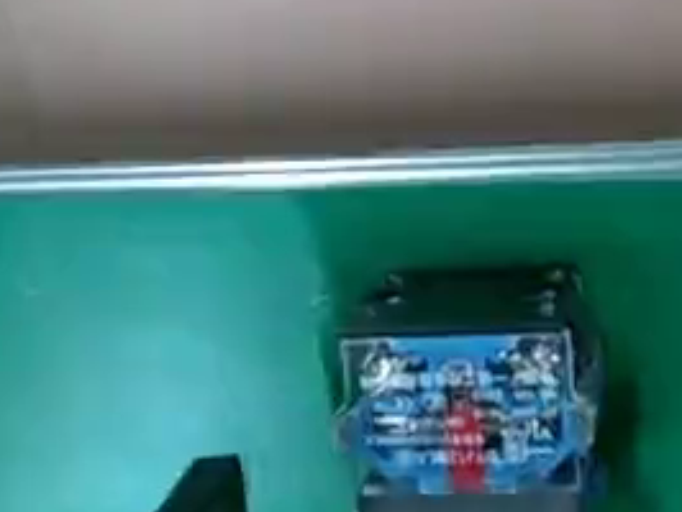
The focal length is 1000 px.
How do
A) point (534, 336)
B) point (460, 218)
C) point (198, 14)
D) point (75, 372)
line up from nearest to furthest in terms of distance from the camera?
point (534, 336), point (460, 218), point (75, 372), point (198, 14)

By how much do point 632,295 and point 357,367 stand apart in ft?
0.155

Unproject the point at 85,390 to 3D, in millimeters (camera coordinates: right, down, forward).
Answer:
(-44, 23, 191)

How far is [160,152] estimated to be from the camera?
0.832 ft

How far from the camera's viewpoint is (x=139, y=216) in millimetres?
179

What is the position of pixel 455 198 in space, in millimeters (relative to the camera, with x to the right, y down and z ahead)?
(19, -9, 163)

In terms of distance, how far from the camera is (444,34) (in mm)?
226

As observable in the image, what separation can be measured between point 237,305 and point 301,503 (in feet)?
0.123

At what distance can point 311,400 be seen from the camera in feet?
0.591

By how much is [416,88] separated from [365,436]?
0.346 ft

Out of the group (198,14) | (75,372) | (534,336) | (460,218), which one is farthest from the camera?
(198,14)

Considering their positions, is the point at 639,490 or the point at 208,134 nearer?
the point at 639,490

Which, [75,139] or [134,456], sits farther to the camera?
[75,139]

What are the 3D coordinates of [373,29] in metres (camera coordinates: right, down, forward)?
(0.007, -0.053, 0.230)

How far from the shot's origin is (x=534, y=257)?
163 mm

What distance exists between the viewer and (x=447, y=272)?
0.166 meters

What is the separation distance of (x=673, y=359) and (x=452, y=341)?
0.043 m

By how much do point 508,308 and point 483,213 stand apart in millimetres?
21

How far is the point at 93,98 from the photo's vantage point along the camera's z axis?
25.4 cm

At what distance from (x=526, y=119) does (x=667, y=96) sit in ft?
0.108

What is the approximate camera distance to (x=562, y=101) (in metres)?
0.222

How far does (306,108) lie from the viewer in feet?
0.786

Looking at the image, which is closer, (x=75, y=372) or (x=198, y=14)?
(x=75, y=372)
